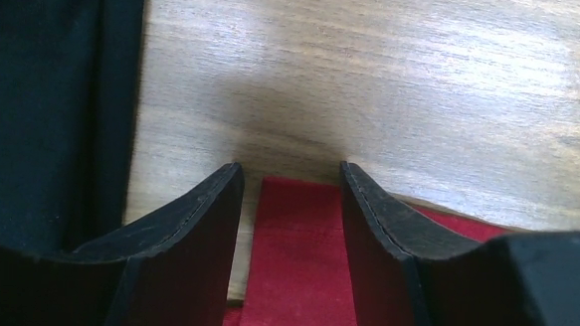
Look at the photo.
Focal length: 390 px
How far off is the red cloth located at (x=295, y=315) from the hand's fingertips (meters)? 0.065
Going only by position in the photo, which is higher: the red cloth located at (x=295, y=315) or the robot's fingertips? the robot's fingertips
